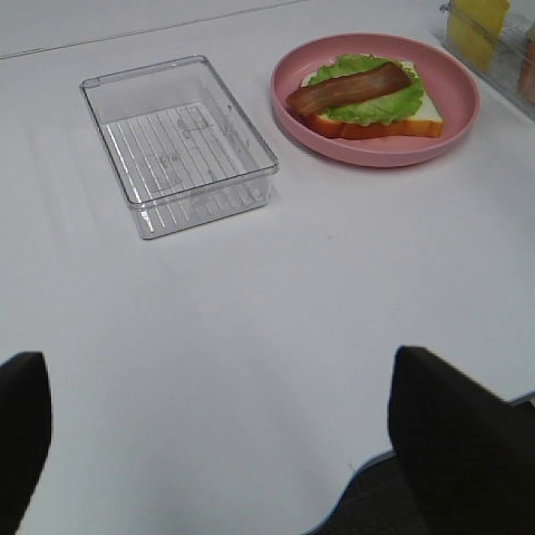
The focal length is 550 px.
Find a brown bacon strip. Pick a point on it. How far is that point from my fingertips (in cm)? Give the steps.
Where the fingertips would meet: at (218, 387), depth ≈ 12.1 cm
Brown bacon strip: at (388, 78), depth ≈ 56.6 cm
Ahead = object depth − fingertip depth = 56.6 − 12.1 = 44.5 cm
Right of the fingertips ≈ 17.4 cm
Down from the fingertips ≈ -20.0 cm
Distance = √(ahead² + right² + down²) = √(44.5² + 17.4² + (-20.0)²) = 51.8 cm
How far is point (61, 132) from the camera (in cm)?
57.1
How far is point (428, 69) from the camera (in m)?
0.606
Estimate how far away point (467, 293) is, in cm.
43.5
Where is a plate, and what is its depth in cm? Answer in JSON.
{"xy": [451, 89], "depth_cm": 58.2}
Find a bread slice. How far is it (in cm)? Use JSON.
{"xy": [425, 123], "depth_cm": 54.1}
